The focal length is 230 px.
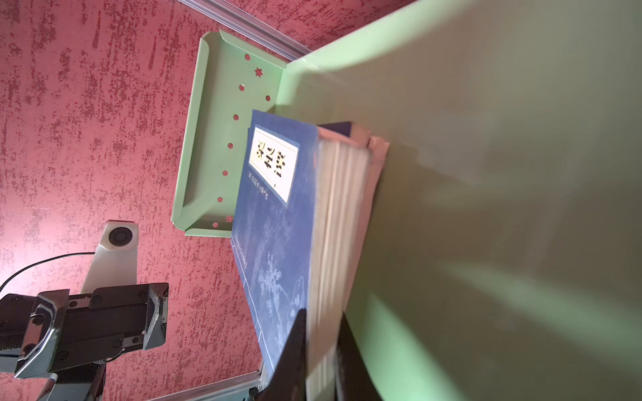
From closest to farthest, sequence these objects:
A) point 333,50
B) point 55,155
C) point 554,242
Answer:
point 554,242 < point 333,50 < point 55,155

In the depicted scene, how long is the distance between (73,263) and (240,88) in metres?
0.583

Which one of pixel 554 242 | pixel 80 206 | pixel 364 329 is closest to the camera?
pixel 554 242

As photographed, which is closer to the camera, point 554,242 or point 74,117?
point 554,242

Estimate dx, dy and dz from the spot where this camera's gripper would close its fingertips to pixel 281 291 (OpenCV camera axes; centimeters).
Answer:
(-1.9, 0.0, 3.0)

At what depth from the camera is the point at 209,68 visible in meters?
0.223

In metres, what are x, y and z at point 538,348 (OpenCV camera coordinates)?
(0.064, 0.042, 0.065)

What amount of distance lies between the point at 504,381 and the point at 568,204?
55mm

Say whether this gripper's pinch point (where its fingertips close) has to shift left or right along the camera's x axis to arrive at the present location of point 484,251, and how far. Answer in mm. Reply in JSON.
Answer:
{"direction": "right", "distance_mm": 59}

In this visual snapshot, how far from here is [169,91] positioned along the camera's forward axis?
0.510 metres

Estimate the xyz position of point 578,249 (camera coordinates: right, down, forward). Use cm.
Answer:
(6.9, 1.3, 5.9)

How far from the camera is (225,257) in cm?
66.9

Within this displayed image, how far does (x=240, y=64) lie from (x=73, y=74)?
0.441 meters

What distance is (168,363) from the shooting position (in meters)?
0.662

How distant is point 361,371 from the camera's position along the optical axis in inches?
2.47

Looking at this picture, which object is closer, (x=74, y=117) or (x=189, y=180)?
(x=189, y=180)

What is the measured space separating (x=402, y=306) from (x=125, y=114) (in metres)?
0.624

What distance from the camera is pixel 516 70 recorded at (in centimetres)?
7.2

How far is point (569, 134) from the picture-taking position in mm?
61

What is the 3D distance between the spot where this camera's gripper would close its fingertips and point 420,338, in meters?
0.046

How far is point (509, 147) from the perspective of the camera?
0.237 feet

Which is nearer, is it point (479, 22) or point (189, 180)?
point (479, 22)

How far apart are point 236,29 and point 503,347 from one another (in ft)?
2.205

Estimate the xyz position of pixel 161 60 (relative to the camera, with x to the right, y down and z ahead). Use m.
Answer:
(-0.340, -0.274, 0.489)

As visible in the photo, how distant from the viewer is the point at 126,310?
0.856 feet

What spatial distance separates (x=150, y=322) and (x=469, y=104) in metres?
0.314

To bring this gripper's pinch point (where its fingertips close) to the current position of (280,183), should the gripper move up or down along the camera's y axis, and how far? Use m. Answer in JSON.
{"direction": "up", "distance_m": 0.057}
